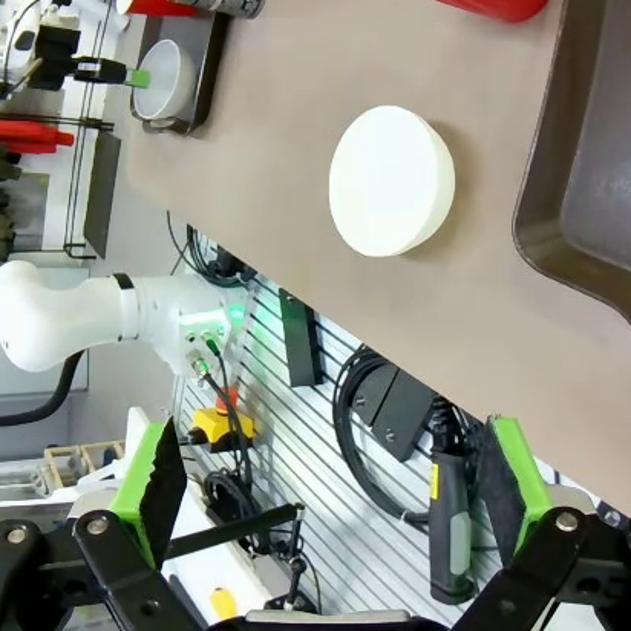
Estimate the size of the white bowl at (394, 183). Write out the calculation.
Actual span ≈ 10.9 cm
Edges: (392, 106), (392, 255)
Span in pixels = 255 - 106 = 149 px
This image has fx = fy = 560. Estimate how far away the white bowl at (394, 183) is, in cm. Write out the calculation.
Distance = focal length * actual span / span in pixels = 560 * 10.9 / 149 = 41.0 cm
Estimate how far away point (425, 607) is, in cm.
60.5
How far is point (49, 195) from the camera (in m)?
3.34
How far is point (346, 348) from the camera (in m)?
0.72
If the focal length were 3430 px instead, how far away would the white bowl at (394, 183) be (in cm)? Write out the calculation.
Distance = focal length * actual span / span in pixels = 3430 * 10.9 / 149 = 250.9 cm
